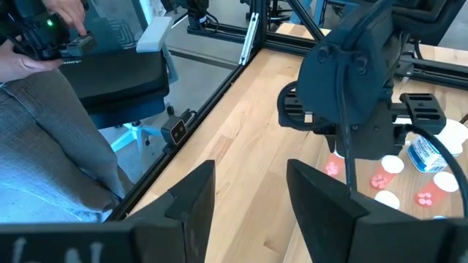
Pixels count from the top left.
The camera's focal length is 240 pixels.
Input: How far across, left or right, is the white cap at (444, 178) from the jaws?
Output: 0.272 m right
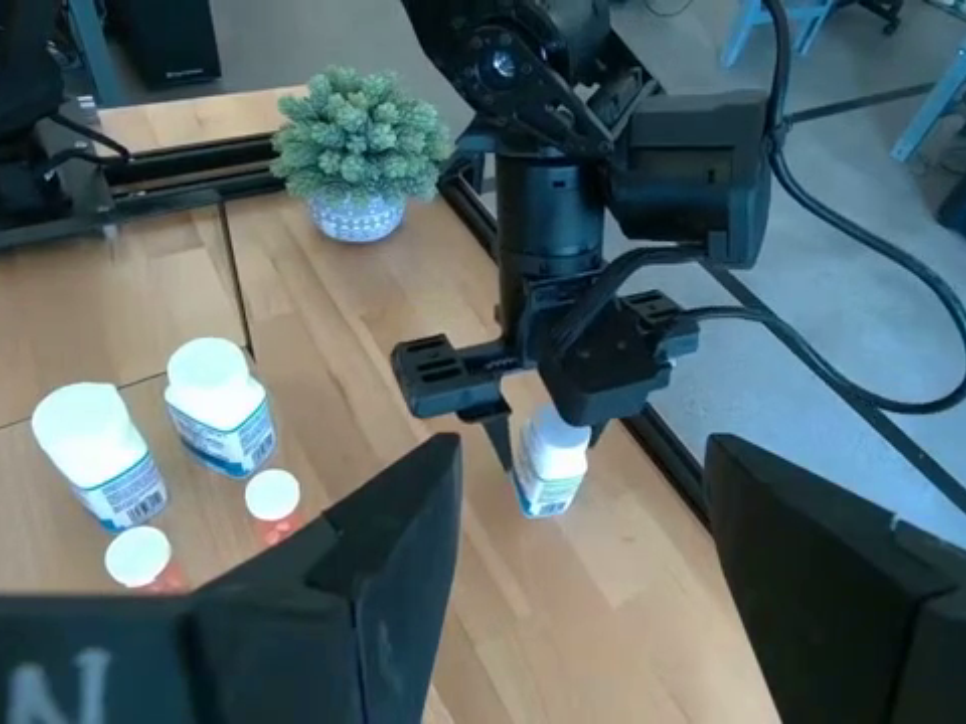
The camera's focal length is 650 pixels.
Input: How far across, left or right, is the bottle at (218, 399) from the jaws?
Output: 0.175 m left
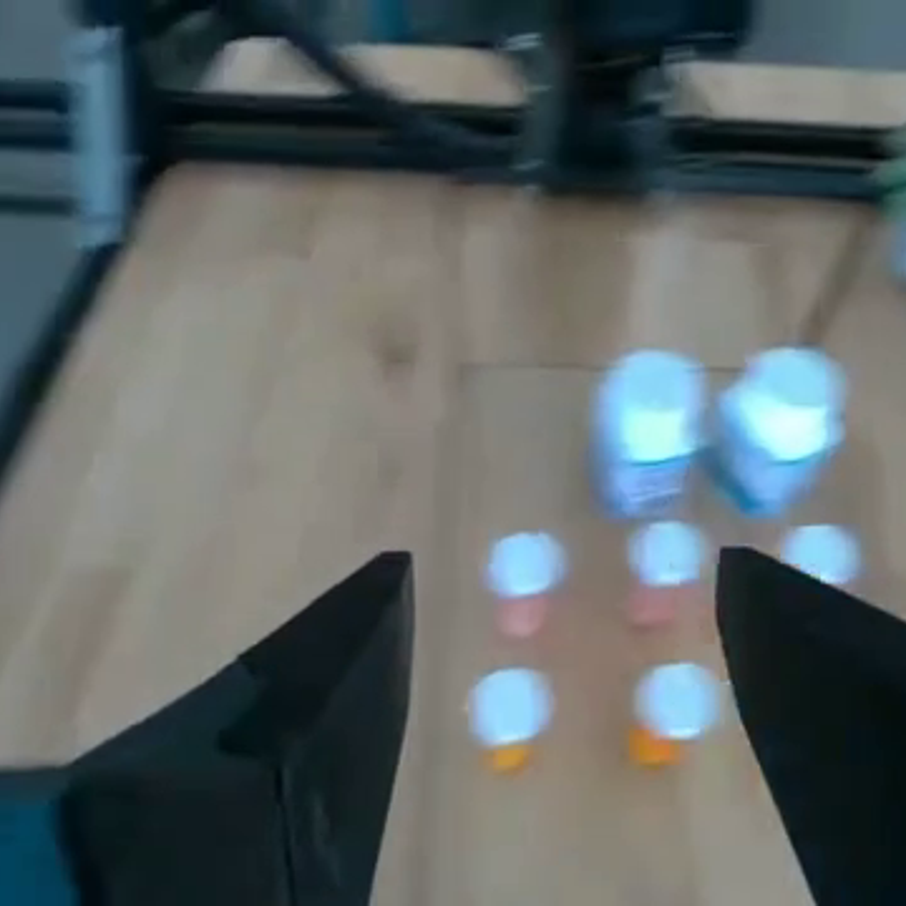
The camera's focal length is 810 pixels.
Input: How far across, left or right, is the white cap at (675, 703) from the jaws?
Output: 0.057 m right
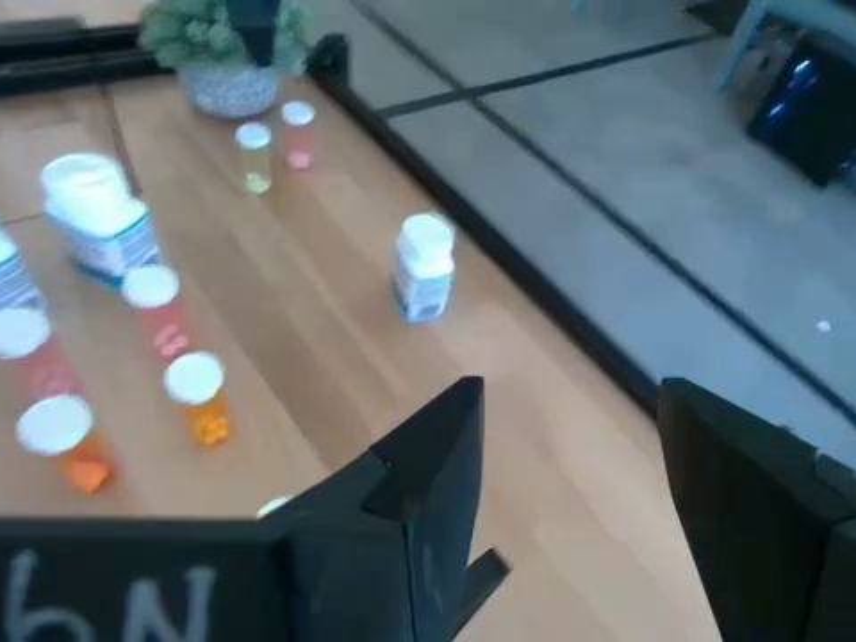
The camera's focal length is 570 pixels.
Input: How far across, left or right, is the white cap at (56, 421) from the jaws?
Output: 0.226 m left
